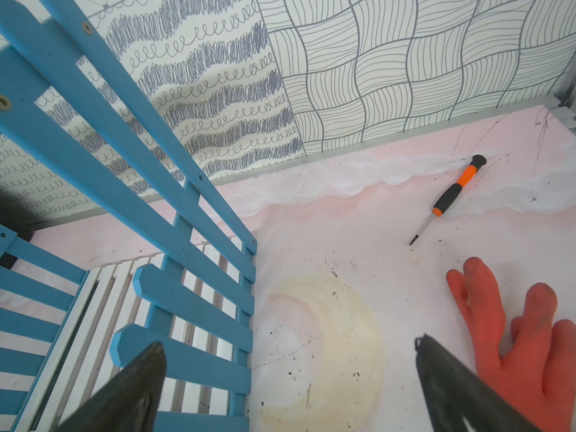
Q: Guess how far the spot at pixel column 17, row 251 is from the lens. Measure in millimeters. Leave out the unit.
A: 330
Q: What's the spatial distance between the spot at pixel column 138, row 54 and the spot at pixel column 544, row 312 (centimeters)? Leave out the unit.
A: 48.8
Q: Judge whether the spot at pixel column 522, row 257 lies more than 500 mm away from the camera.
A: No.
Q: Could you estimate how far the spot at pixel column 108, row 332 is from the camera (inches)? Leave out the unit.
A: 13.3
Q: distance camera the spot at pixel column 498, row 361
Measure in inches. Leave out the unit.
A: 7.9
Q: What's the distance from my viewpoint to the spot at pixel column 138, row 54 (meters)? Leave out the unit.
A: 0.330
